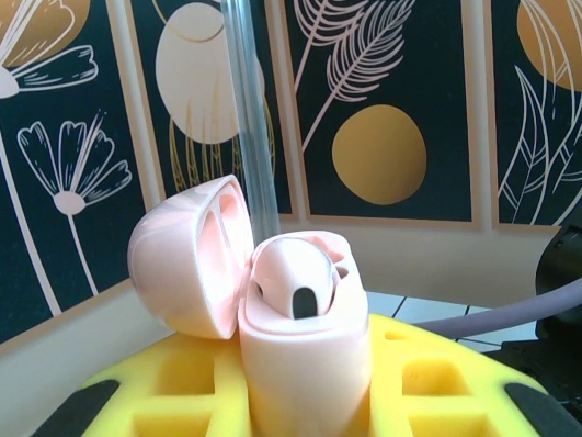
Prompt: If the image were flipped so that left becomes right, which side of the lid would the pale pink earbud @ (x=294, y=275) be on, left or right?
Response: left

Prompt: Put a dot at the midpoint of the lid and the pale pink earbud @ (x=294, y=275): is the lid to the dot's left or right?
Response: left

